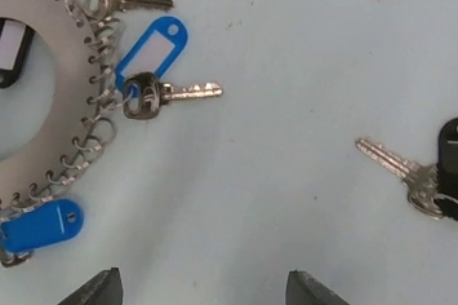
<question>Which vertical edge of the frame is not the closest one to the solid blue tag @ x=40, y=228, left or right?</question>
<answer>right</answer>
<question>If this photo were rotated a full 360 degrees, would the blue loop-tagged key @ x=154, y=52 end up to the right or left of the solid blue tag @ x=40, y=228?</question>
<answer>right</answer>
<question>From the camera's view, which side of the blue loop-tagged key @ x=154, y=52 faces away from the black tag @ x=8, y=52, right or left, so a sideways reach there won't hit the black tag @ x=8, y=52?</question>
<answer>right</answer>
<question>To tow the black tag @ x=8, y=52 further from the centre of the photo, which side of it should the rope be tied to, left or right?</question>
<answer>left</answer>
